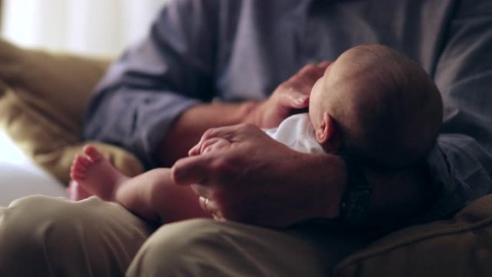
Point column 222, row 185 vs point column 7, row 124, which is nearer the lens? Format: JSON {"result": "point column 222, row 185"}
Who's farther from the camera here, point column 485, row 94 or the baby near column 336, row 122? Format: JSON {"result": "point column 485, row 94"}
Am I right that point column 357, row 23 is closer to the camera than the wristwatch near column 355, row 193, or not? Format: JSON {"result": false}
